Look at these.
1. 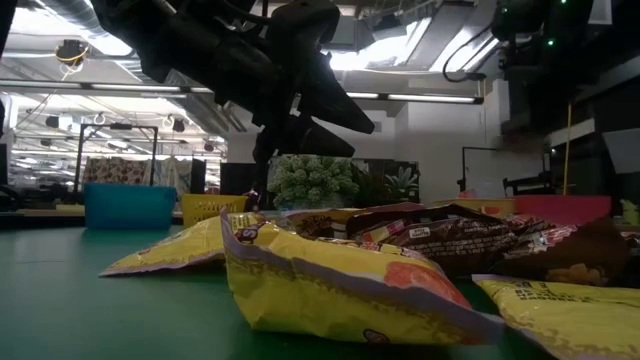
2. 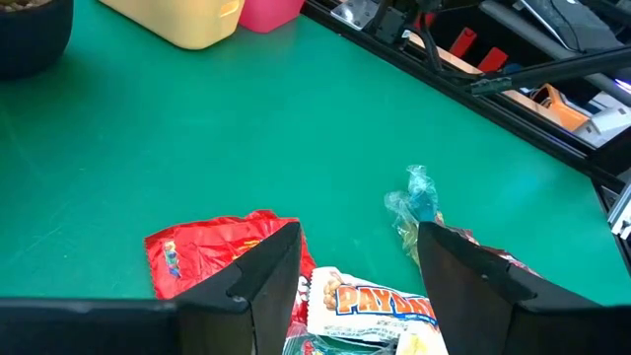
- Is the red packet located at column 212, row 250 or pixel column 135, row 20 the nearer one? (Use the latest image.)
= red packet located at column 212, row 250
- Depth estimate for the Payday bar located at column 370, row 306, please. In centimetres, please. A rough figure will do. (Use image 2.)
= 18
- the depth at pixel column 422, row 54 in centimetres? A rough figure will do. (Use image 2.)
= 47
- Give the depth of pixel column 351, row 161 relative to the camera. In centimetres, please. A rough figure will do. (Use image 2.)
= 29
